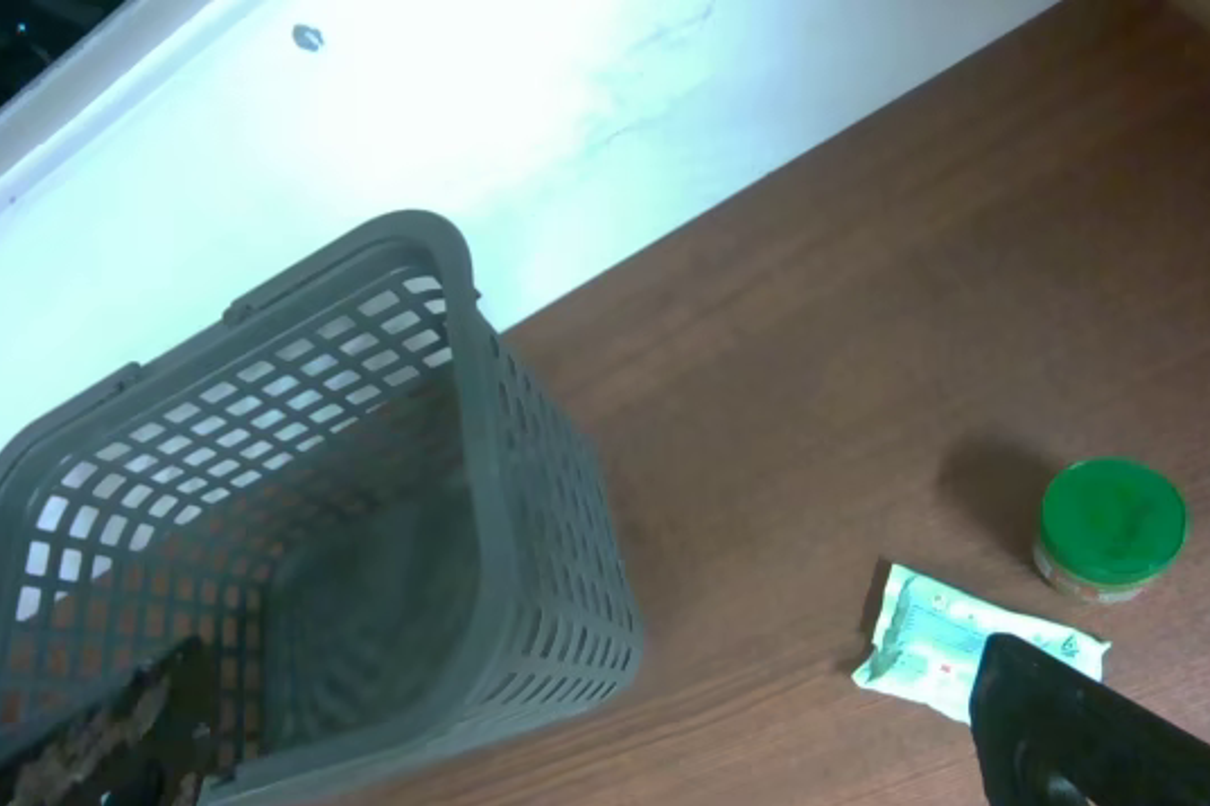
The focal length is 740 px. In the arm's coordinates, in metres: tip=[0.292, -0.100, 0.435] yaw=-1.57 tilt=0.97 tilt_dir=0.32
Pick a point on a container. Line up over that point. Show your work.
Container: pixel (1116, 511)
Spot straight below the gripper: (894, 754)
Error right in the image ≈ 0.138 m
Error up in the image ≈ 0.116 m
Image right, in the arm's axes = (cos(yaw), sin(yaw)) = (cos(-1.57), sin(-1.57)) = (0.001, -1.000)
Image up, in the arm's axes = (-sin(yaw), cos(yaw)) = (1.000, 0.001)
Move = error right × image right + error up × image up = 0.138 × (0.001, -1.000) + 0.116 × (1.000, 0.001) = (0.116, -0.138) m
Goal = tip + move = (0.292, -0.100) + (0.116, -0.138) = (0.408, -0.238) m
Distance to move = √(0.116² + (-0.138)²) = 0.180 m
Lined up before the move (within 0.02 m)? 0.180 ≥ 0.02, so no
